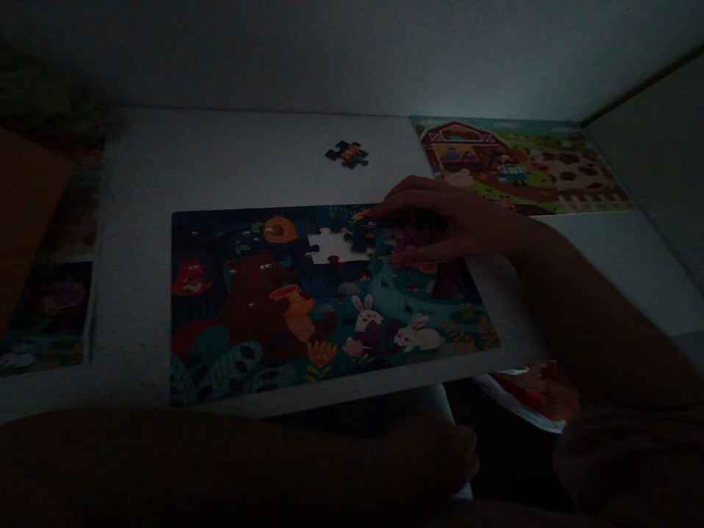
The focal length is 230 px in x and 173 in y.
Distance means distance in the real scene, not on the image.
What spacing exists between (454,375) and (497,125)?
47.0cm

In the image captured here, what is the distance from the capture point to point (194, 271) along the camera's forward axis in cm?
19.9

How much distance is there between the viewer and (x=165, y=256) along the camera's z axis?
19.7 cm

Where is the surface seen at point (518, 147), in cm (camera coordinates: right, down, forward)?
(25.1, -23.3, 37.1)

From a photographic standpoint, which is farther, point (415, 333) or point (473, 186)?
point (473, 186)

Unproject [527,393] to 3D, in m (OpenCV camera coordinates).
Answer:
(0.516, 0.510, 0.749)

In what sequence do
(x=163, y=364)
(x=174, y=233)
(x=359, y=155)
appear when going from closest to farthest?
(x=163, y=364) < (x=174, y=233) < (x=359, y=155)

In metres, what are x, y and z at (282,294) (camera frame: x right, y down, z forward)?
(-0.068, 0.039, 0.215)

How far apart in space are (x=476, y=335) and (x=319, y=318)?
0.165 meters

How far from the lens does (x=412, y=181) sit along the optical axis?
0.236 m

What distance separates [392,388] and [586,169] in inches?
19.65

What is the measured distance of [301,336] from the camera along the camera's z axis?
0.207 meters

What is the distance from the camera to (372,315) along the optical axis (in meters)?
0.231

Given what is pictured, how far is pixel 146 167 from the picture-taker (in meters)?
0.214

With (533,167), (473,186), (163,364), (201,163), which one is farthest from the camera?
(533,167)

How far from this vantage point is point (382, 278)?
0.809ft

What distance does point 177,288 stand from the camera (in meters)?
0.192

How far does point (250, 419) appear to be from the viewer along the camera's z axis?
0.584 feet

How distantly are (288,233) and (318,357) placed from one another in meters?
0.164

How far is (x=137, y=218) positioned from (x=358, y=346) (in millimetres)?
272

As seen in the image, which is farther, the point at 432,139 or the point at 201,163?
the point at 432,139

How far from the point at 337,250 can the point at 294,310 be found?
92mm
